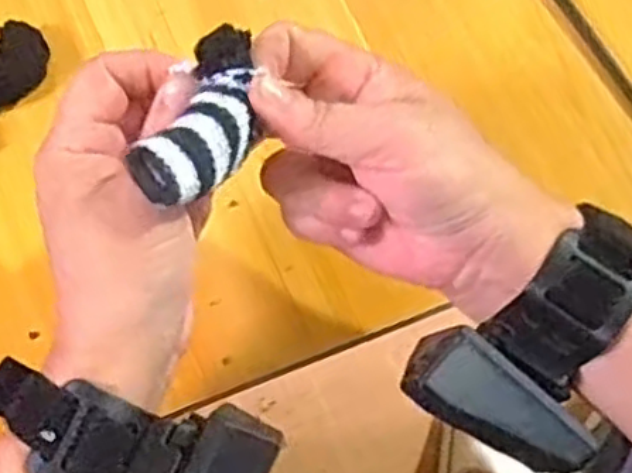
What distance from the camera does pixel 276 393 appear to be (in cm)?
85.7

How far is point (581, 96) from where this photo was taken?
44.4 cm

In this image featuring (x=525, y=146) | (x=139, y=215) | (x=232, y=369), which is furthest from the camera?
(x=525, y=146)

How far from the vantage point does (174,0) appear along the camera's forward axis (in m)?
0.450

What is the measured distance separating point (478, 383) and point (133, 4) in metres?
0.264

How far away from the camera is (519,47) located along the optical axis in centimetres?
45.3

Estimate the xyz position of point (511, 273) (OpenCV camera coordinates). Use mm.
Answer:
(71, 14, 324)

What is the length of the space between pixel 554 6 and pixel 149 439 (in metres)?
0.307

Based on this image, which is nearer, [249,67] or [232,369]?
[249,67]

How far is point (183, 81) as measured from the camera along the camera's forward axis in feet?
1.025

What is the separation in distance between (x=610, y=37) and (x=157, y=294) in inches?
11.21

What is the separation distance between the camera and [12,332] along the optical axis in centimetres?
37.9

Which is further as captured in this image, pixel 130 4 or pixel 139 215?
pixel 130 4

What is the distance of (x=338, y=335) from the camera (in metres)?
0.395

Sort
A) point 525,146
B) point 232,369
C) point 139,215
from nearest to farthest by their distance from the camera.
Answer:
point 139,215, point 232,369, point 525,146

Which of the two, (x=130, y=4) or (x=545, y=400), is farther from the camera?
(x=130, y=4)

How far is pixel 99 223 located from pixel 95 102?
0.052 m

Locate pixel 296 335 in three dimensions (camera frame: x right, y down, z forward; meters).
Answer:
(-0.009, 0.045, 0.392)

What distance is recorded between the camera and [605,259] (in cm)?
31.6

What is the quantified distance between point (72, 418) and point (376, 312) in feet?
0.537

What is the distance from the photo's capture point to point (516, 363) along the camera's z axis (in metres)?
0.326

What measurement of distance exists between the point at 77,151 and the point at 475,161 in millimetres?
142

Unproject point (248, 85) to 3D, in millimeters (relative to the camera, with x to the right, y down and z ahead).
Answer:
(-24, -53, 304)
